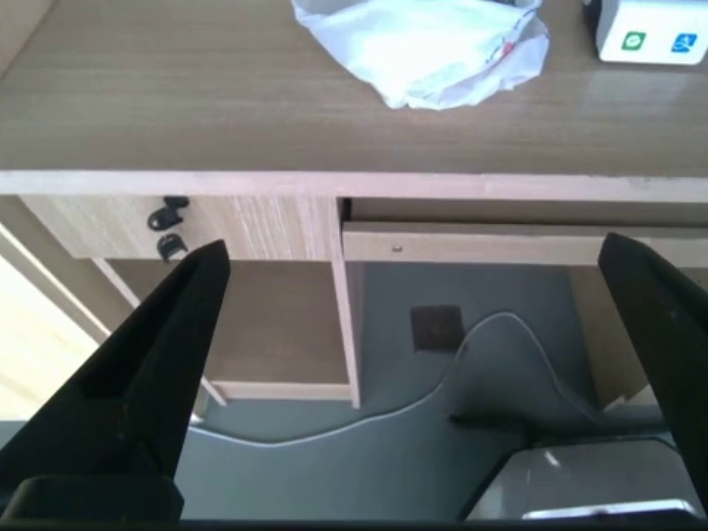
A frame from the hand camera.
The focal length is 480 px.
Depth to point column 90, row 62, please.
17.8 in
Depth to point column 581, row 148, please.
14.8 in
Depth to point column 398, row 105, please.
15.2 in
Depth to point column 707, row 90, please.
16.4 in
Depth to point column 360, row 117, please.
15.8 in
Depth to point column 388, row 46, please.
14.5 in
